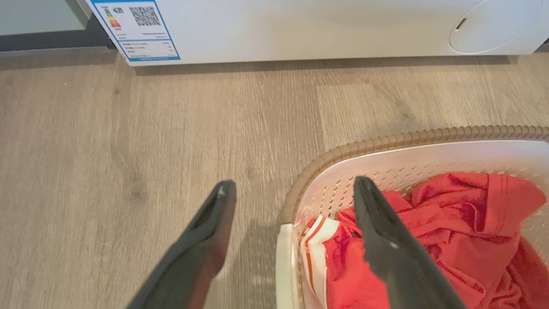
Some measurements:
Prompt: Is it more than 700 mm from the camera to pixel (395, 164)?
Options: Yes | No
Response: No

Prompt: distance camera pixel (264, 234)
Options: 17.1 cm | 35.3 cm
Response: 35.3 cm

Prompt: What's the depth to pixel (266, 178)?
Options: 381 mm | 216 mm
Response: 381 mm

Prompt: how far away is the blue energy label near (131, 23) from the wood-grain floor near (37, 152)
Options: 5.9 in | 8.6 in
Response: 8.6 in

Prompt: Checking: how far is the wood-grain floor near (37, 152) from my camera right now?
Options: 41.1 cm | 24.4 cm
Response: 41.1 cm

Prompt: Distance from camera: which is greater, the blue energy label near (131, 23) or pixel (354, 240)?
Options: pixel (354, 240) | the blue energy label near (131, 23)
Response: the blue energy label near (131, 23)

